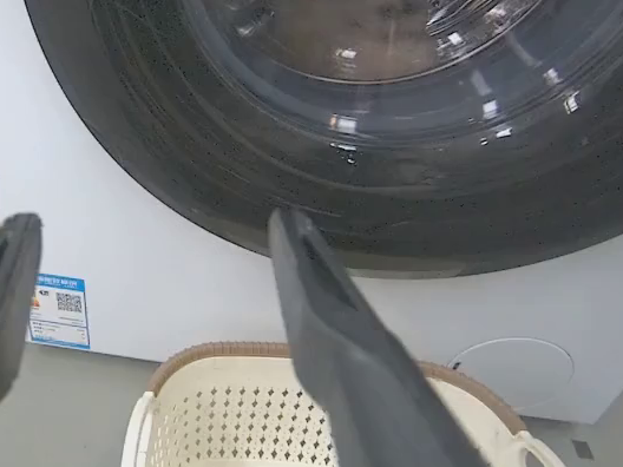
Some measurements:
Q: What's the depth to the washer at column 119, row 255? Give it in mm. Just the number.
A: 519
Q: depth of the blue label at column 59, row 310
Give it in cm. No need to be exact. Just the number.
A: 57
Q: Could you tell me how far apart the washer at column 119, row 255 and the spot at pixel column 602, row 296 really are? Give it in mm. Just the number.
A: 417
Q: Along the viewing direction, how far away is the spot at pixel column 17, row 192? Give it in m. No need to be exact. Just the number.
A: 0.47
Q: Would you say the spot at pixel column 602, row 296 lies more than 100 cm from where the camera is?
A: no
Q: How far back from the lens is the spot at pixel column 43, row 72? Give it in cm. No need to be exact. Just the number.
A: 40
